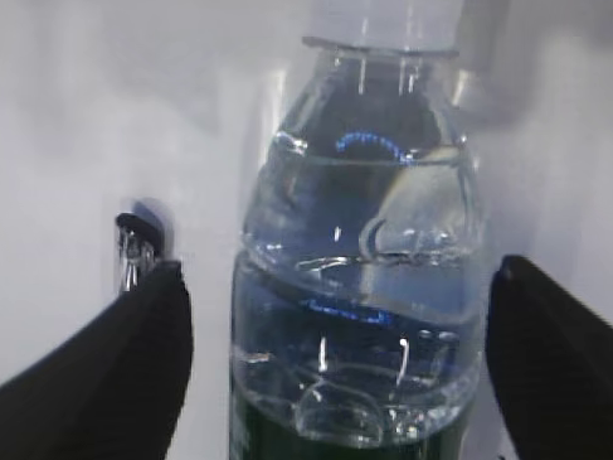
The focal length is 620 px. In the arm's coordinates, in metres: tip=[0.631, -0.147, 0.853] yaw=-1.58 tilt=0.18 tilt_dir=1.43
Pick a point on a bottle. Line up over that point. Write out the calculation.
Bottle: at (361, 270)
Spot straight below the gripper: (337, 266)
Error right in the image ≈ 0.005 m
Error up in the image ≈ -0.001 m
Image right, in the arm's axes = (cos(yaw), sin(yaw)) = (cos(-1.58), sin(-1.58)) = (-0.009, -1.000)
Image up, in the arm's axes = (-sin(yaw), cos(yaw)) = (1.000, -0.009)
Move = error right × image right + error up × image up = 0.005 × (-0.009, -1.000) + (-0.001) × (1.000, -0.009) = (-0.001, -0.005) m
Target = tip + move = (0.631, -0.147) + (-0.001, -0.005) = (0.630, -0.152) m
Length of the move = √((-0.001)² + (-0.005)²) = 0.005 m
Lined up before moving (within 0.02 m)? 0.005 < 0.02, so yes
